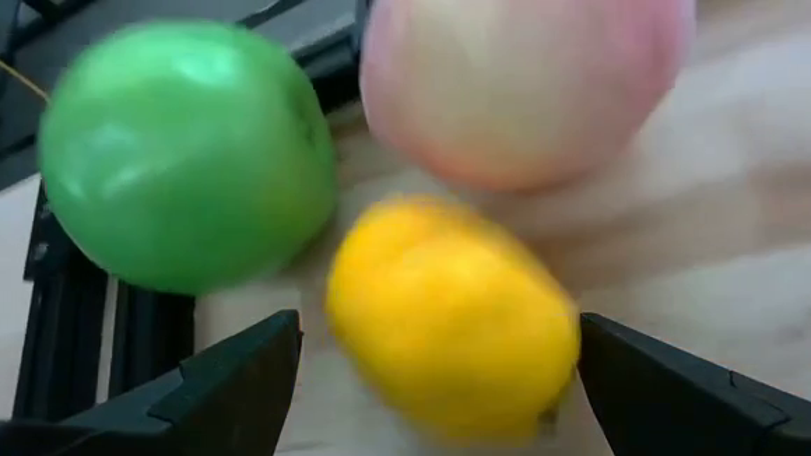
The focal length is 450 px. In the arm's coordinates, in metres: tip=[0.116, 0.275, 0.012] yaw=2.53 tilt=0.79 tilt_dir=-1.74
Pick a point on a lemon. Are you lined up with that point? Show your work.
Lemon: pixel (453, 322)
Going straight down, the gripper lands at: (447, 334)
Gap right in the image: about 0.009 m
Gap up in the image: about -0.002 m
Image right, in the arm's axes = (cos(yaw), sin(yaw)) = (cos(2.53), sin(2.53)) = (-0.819, 0.574)
Image up, in the arm's axes = (-sin(yaw), cos(yaw)) = (-0.574, -0.819)
Move = gap right * image right + gap up * image up = 0.009 * (-0.819, 0.574) + (-0.002) * (-0.574, -0.819) = (-0.006, 0.007) m
Goal = tip + move = (0.116, 0.275) + (-0.006, 0.007) = (0.110, 0.282) m
Distance to move = sqrt((-0.006)^2 + 0.007^2) = 0.009 m
Lined up (within 0.02 m)? 0.009 < 0.02, so yes
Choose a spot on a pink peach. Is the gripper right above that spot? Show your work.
Pink peach: pixel (529, 84)
Going straight down, the gripper lands at: (447, 334)
Gap right in the image: about 0.028 m
Gap up in the image: about 0.044 m
Image right, in the arm's axes = (cos(yaw), sin(yaw)) = (cos(2.53), sin(2.53)) = (-0.819, 0.574)
Image up, in the arm's axes = (-sin(yaw), cos(yaw)) = (-0.574, -0.819)
Move = gap right * image right + gap up * image up = 0.028 * (-0.819, 0.574) + 0.044 * (-0.574, -0.819) = (-0.048, -0.020) m
Goal = tip + move = (0.116, 0.275) + (-0.048, -0.020) = (0.068, 0.255) m
Distance to move = sqrt((-0.048)^2 + (-0.020)^2) = 0.052 m
Lined up (within 0.02 m)? 0.052 >= 0.02, so no
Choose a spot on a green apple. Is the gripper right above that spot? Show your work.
Green apple: pixel (185, 154)
Going straight down, the gripper lands at: (447, 334)
Gap right in the image: about -0.054 m
Gap up in the image: about 0.042 m
Image right, in the arm's axes = (cos(yaw), sin(yaw)) = (cos(2.53), sin(2.53)) = (-0.819, 0.574)
Image up, in the arm's axes = (-sin(yaw), cos(yaw)) = (-0.574, -0.819)
Move = gap right * image right + gap up * image up = -0.054 * (-0.819, 0.574) + 0.042 * (-0.574, -0.819) = (0.020, -0.065) m
Goal = tip + move = (0.116, 0.275) + (0.020, -0.065) = (0.136, 0.210) m
Distance to move = sqrt(0.020^2 + (-0.065)^2) = 0.068 m
Lined up (within 0.02 m)? 0.068 >= 0.02, so no
